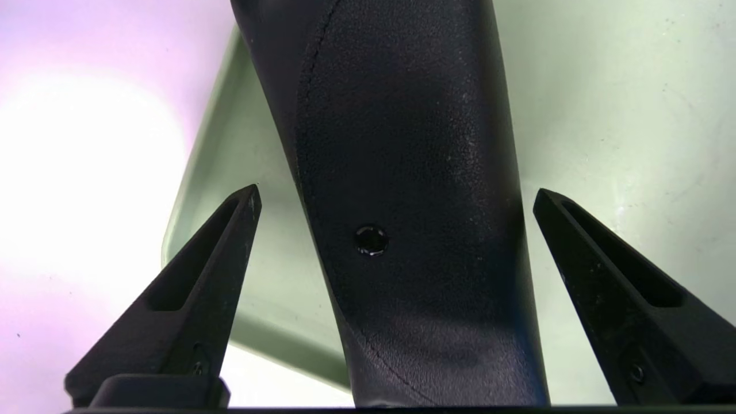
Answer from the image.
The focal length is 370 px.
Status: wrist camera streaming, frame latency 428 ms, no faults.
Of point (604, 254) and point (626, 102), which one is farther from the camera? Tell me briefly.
Point (626, 102).

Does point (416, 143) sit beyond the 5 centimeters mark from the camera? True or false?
True

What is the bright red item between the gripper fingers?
The item between the fingers is black, not red.

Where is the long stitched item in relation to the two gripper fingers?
The long stitched item is between the two gripper fingers.

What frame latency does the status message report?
428 ms

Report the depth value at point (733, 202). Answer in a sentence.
I'd say 14.2 centimeters.

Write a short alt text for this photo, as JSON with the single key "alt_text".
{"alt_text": "A long, stitched, leather-like item between two gripper fingers, above a pale green surface with a raised edge."}

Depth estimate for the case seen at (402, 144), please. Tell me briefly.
Around 10.0 centimeters.

